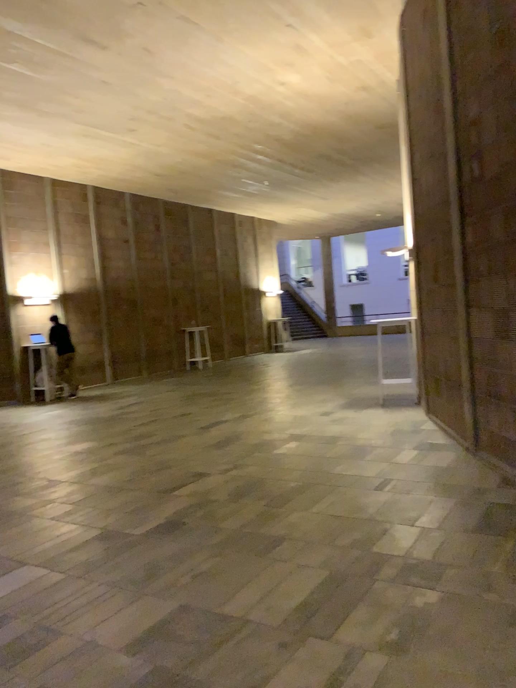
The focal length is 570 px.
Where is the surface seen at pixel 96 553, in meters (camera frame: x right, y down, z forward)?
(-1.00, 1.36, 3.58)

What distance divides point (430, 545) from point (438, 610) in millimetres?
702

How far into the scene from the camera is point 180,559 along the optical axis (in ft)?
11.2

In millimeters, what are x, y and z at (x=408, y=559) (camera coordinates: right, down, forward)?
(835, 1225, 3154)

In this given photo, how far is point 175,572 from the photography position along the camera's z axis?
324 centimetres

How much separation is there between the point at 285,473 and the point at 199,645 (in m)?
2.52

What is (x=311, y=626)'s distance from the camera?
258cm

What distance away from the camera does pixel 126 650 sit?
2516 mm

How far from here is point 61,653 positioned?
8.31ft

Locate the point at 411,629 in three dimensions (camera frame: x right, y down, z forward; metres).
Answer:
(0.67, 1.27, 2.49)

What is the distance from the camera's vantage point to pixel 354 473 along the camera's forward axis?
190 inches

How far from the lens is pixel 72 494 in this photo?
481 cm

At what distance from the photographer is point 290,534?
363 centimetres

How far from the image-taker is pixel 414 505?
397 centimetres
